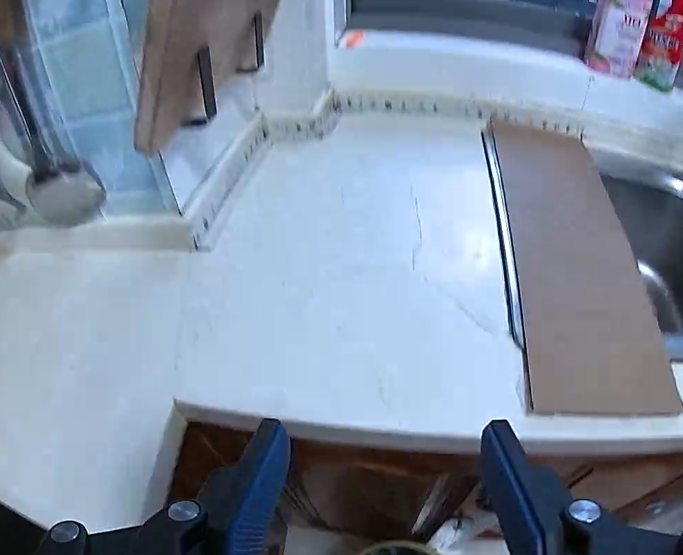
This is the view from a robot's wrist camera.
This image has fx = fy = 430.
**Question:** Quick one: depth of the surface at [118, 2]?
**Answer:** The surface at [118, 2] sits 32.1 cm from the camera.

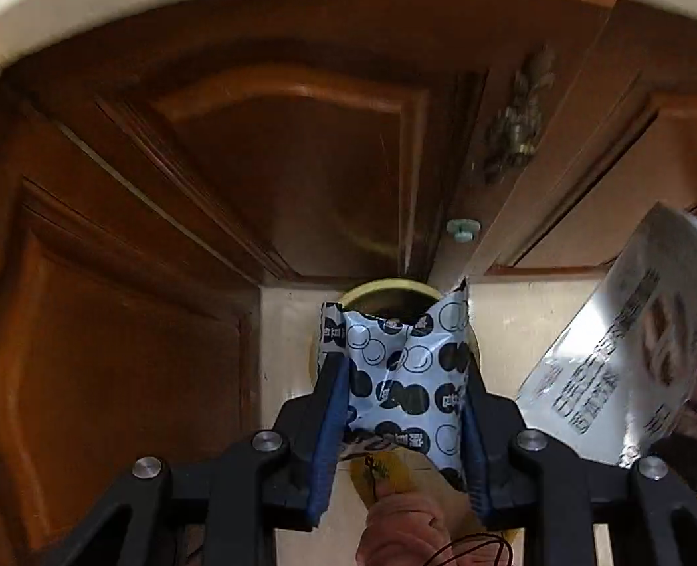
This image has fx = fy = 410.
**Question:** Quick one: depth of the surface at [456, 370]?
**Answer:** The surface at [456, 370] sits 11.1 cm from the camera.

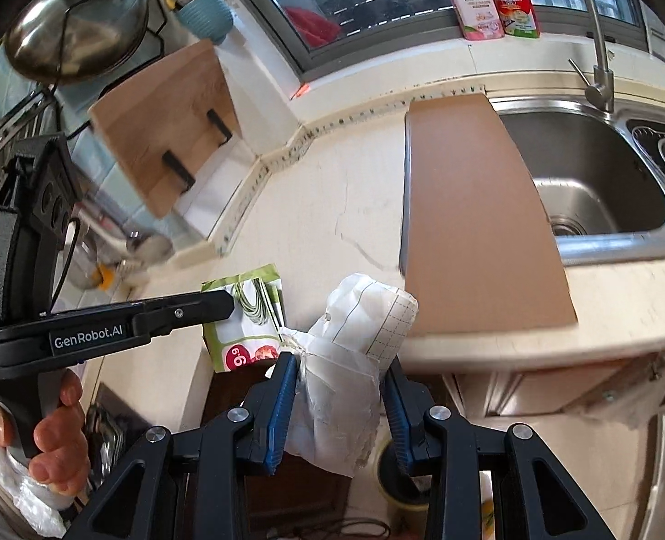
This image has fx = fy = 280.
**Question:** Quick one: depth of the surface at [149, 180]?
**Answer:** The surface at [149, 180] sits 36.7 cm from the camera.

